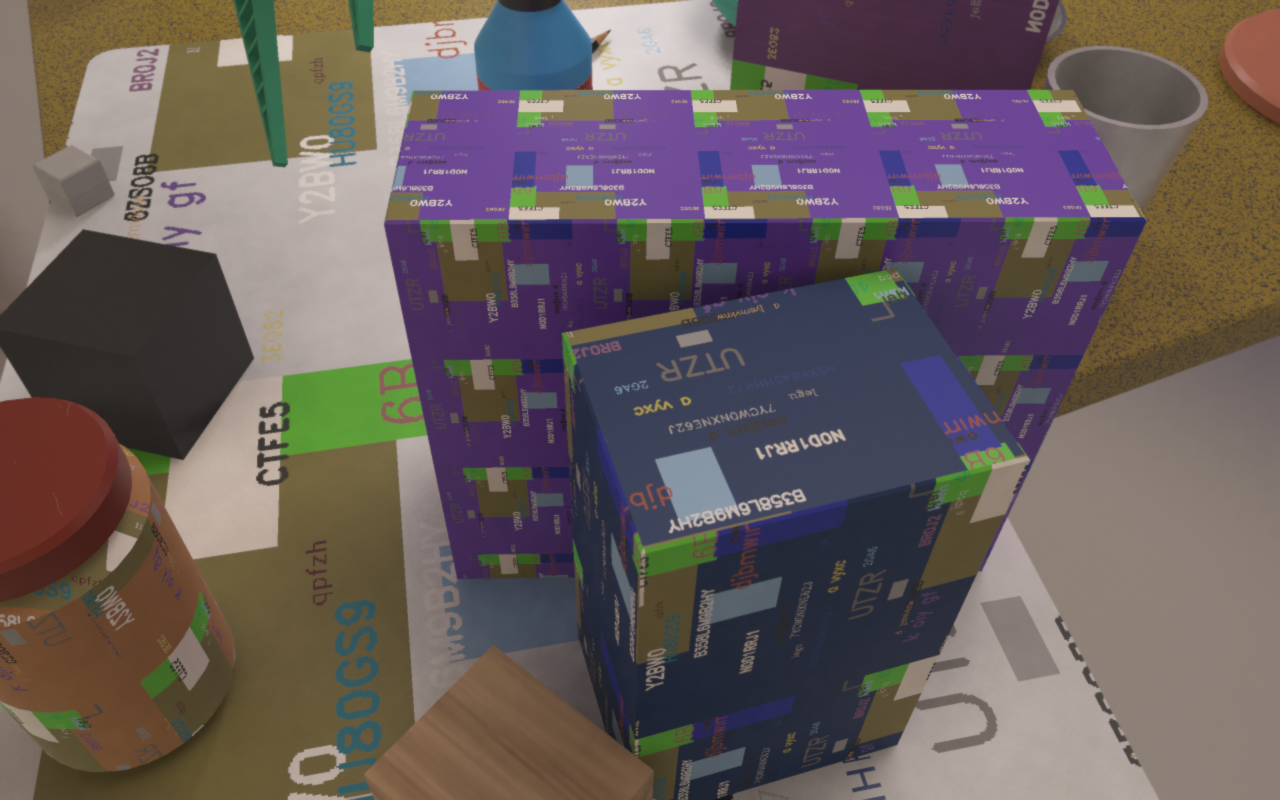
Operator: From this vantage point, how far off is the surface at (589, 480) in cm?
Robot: 27.0 cm
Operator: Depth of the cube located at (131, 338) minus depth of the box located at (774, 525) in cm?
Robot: 16.4 cm
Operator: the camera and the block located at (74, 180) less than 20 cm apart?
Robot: no
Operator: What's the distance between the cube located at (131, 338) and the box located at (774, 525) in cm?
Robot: 27.8 cm
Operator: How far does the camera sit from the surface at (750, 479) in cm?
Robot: 23.3 cm
